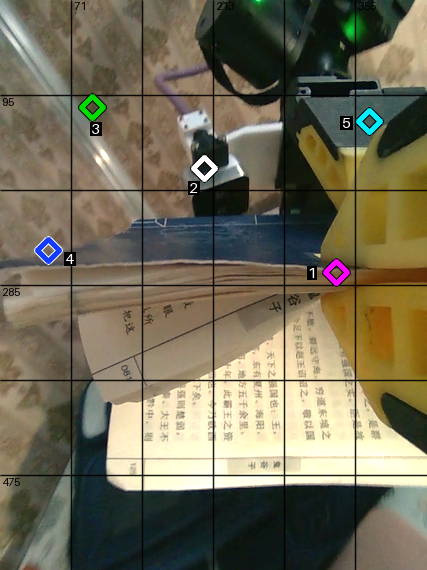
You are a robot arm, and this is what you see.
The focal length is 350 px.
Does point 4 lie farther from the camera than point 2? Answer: yes
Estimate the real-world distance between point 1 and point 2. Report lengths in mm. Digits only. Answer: 163
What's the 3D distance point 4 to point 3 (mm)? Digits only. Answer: 394
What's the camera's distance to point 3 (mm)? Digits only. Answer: 823
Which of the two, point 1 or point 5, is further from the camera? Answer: point 5
